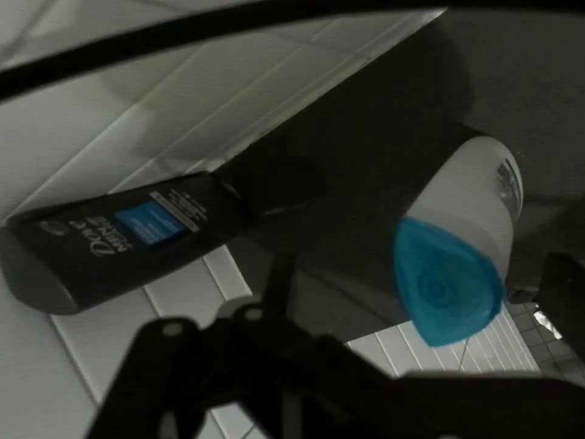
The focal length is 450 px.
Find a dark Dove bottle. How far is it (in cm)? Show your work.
Pixel: (122, 238)
Opposite edges: (2, 273), (245, 218)
Size in pixels = √((245 - 2)² + (273 - 218)²) = 249 px
True size ≈ 19.7 cm
Depth = focal length × true size / size in pixels = 450 × 19.7 / 249 = 35.6 cm
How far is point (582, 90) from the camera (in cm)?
31.3
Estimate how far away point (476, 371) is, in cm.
89.5
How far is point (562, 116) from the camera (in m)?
0.322
